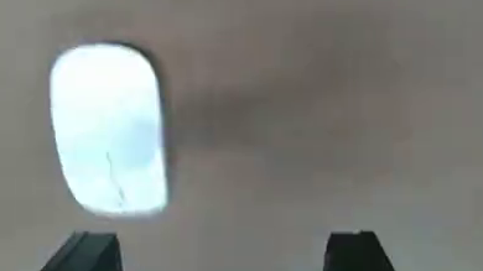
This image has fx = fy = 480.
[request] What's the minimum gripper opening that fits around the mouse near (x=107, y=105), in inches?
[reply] 2.5 in
